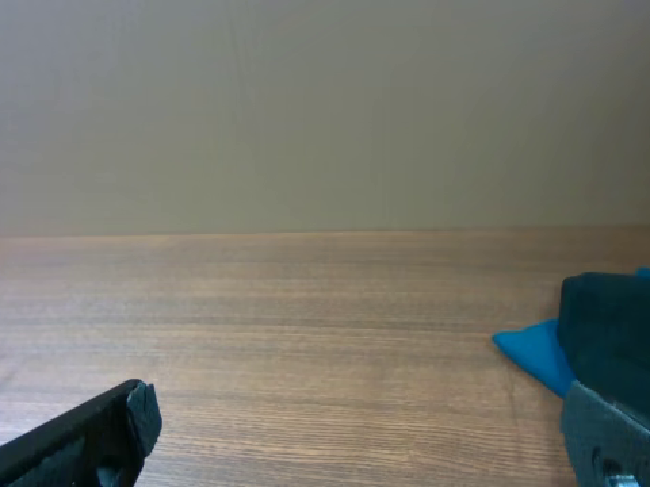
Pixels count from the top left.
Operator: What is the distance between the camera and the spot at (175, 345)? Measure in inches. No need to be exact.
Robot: ~17 inches
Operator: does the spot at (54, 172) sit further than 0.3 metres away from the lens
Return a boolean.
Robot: true
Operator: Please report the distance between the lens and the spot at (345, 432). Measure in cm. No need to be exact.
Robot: ~31 centimetres
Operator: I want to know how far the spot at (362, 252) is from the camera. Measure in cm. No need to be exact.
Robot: ~57 centimetres
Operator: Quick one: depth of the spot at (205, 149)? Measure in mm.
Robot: ~614 millimetres
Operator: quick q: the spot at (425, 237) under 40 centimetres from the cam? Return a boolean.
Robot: false
